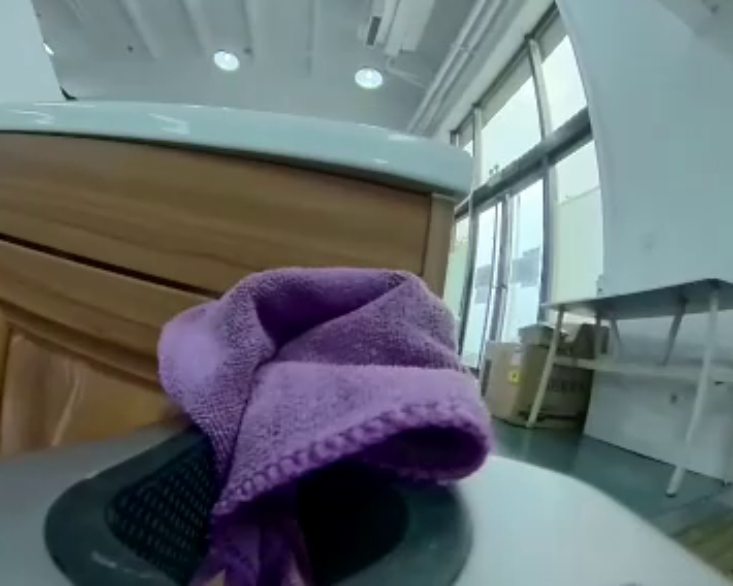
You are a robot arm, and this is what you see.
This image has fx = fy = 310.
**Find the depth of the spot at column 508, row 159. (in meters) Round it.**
4.1 metres

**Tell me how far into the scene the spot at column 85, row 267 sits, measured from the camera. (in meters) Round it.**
0.1 metres

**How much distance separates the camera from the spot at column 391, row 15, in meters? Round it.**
3.8 metres

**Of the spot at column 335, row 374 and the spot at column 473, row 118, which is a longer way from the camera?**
the spot at column 473, row 118

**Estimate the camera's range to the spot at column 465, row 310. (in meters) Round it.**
4.6 metres

